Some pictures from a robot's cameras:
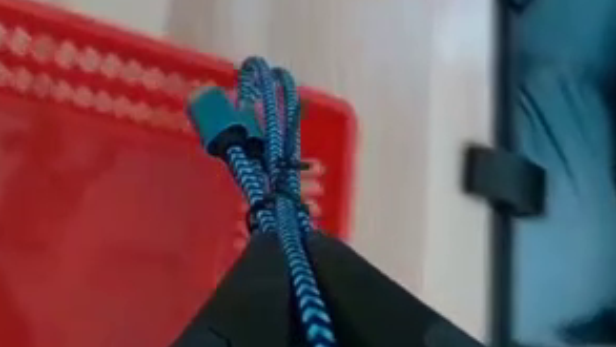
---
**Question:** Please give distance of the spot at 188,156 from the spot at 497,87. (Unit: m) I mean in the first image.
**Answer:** 0.187 m.

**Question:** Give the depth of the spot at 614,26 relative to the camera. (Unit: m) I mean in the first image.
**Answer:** 0.755 m.

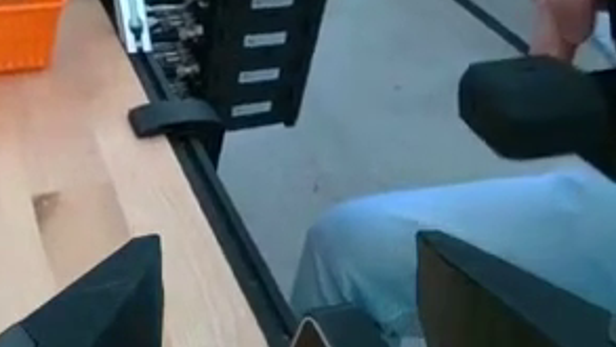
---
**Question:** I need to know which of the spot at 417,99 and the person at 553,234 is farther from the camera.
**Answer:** The spot at 417,99.

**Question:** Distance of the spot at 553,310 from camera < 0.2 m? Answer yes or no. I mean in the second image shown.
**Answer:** Yes.

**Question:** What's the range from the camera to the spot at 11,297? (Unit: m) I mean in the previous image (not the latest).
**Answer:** 0.210 m.

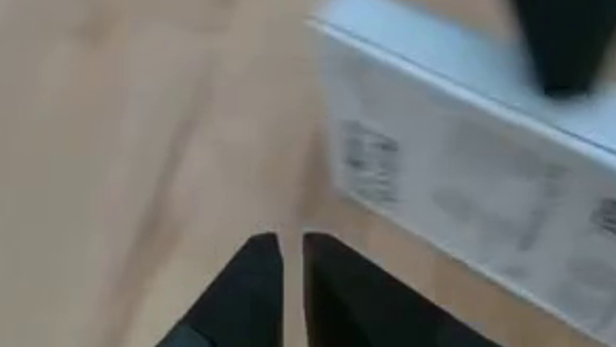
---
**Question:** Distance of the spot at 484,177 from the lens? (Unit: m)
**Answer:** 0.165 m.

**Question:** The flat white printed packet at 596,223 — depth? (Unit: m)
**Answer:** 0.153 m.

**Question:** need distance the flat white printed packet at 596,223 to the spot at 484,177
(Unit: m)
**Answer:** 0.025 m.

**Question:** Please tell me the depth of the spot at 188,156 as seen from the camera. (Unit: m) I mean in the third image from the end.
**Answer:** 0.253 m.

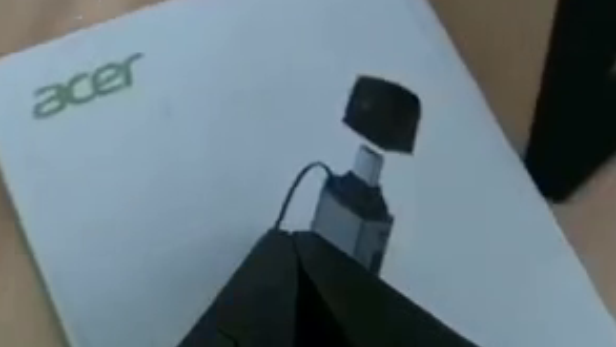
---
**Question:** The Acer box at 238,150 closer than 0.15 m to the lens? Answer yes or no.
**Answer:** Yes.

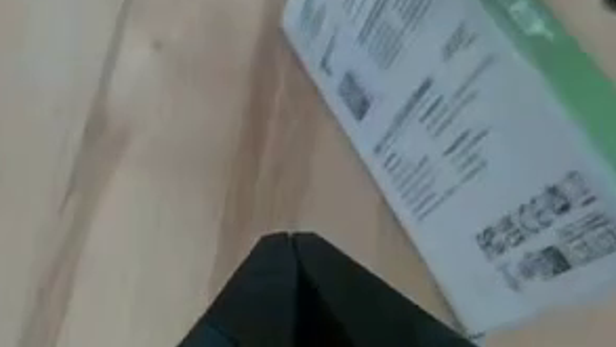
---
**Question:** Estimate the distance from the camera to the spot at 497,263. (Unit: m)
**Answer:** 0.178 m.

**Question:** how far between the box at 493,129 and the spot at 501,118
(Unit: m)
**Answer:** 0.005 m.

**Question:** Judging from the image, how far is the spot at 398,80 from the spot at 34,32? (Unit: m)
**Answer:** 0.118 m.

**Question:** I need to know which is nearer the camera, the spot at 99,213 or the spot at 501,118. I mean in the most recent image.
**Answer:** The spot at 501,118.

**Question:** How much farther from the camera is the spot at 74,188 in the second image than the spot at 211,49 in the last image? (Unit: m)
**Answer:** 0.159 m.

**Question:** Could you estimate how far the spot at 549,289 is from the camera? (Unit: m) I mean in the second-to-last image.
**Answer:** 0.107 m.

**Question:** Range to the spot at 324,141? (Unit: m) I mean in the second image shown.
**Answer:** 1.774 m.

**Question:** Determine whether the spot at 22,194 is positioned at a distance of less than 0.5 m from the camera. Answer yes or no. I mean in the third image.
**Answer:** Yes.

